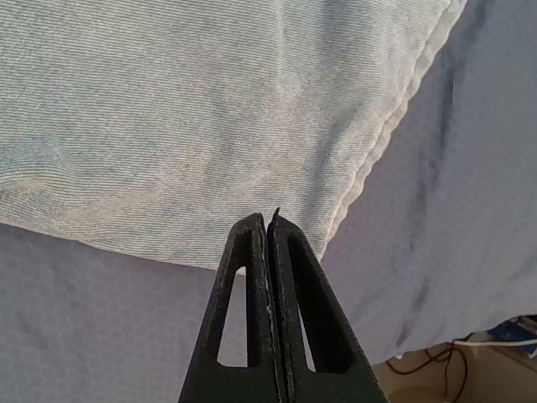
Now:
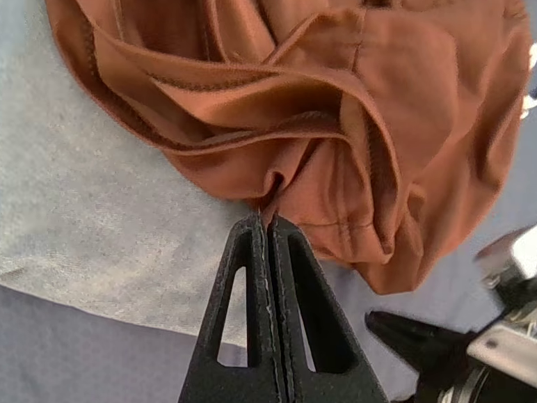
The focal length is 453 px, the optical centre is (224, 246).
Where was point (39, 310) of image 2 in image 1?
[34, 247]
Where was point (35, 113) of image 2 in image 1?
out of view
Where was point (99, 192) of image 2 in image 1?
[99, 82]
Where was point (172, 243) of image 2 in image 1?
[204, 155]
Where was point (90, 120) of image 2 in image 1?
out of view
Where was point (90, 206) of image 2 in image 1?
[87, 103]
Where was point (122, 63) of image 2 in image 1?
out of view
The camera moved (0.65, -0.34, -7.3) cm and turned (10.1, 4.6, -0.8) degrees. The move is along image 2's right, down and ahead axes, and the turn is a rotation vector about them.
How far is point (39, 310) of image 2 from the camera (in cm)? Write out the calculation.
Match in image 1: (34, 247)
Lens distortion: small
Without the rotation = (34, 247) rotated by (-10.1, -4.6, 0.8) degrees = (-14, 326)
Shift in x = -14 - 39 = -53 px
Pixels from centre = -14 - 224 = -238 px
Depth = (focal length * move right - pixels from centre * move ahead) / shift = (453 * 0.65 - (-238) * (-7.3)) / (-53) = (294.45 - 1737.4) / (-53) = -1442.95 / (-53) = 27.2 cm
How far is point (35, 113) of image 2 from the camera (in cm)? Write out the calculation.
Match in image 1: out of view, so can't triangulate
Depth by eye ≈ 23.5 cm
